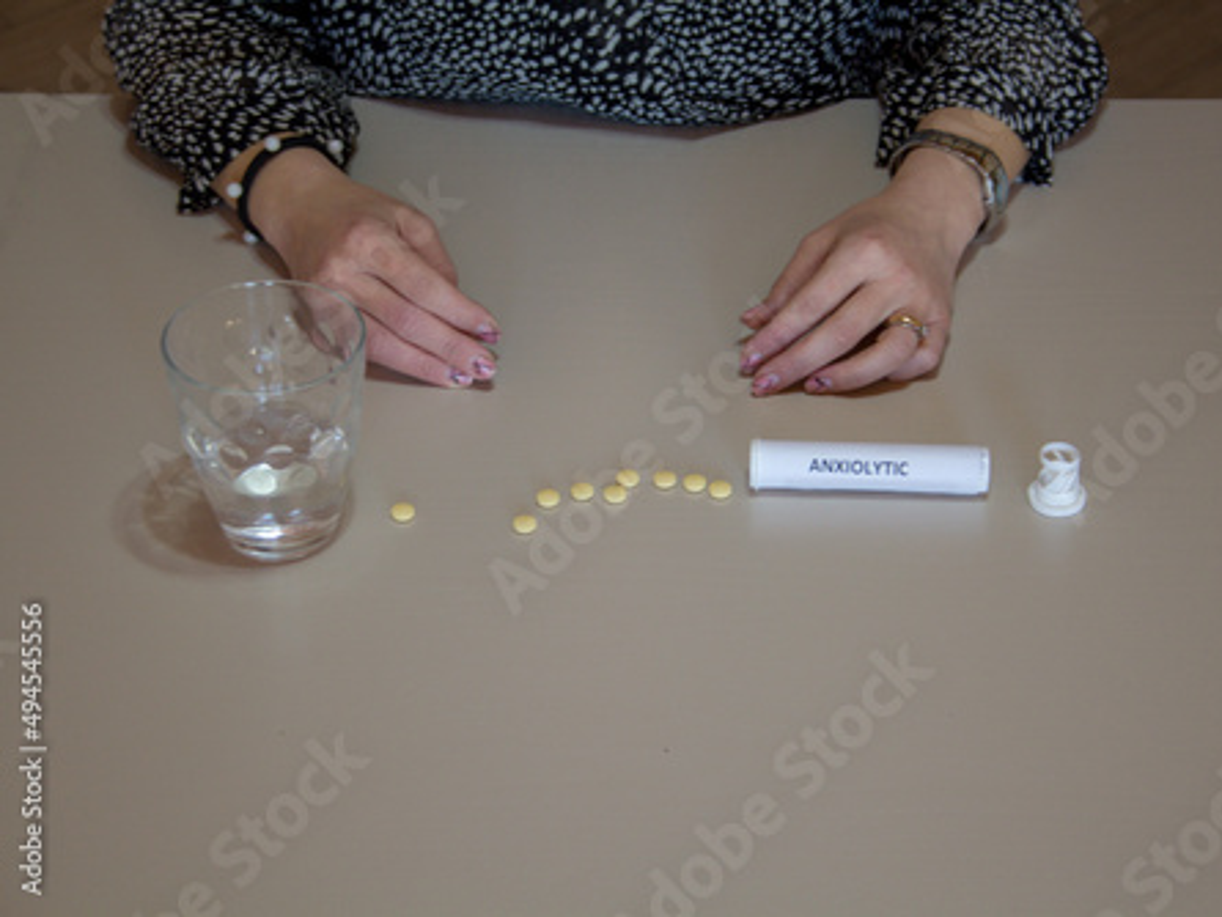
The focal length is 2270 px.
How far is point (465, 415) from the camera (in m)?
1.078
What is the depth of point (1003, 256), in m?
1.172
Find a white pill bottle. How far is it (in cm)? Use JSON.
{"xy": [869, 468], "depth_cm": 103.1}
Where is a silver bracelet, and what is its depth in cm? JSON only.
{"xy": [973, 160], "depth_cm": 117.9}
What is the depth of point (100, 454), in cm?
105.4
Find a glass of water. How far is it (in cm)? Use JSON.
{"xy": [270, 410], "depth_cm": 100.8}
